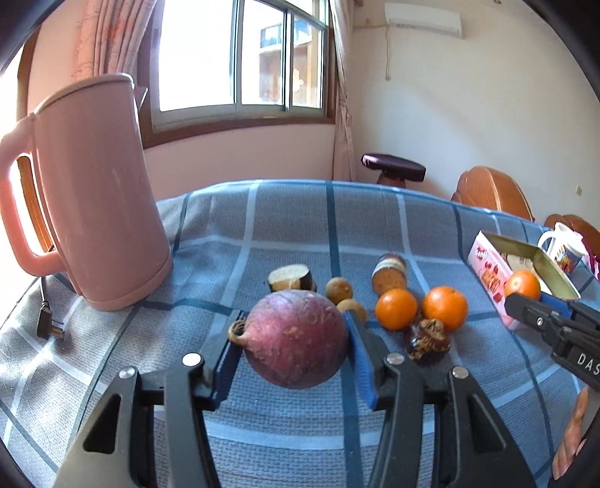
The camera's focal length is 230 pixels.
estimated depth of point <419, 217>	294 millimetres
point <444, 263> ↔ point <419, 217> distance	76 millimetres
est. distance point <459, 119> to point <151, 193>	2601 millimetres
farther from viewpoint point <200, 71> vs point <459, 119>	point <459, 119>
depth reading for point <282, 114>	1421 millimetres
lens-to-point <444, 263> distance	268 millimetres
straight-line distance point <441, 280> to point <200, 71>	1347 millimetres
